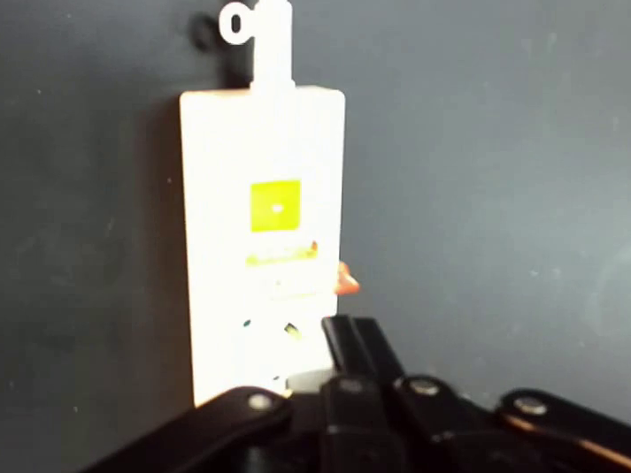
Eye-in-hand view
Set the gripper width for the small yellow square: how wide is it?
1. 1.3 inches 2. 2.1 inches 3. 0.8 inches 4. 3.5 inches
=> 3. 0.8 inches
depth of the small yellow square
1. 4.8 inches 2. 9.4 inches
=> 2. 9.4 inches
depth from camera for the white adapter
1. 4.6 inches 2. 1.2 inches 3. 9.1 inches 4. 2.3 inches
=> 3. 9.1 inches
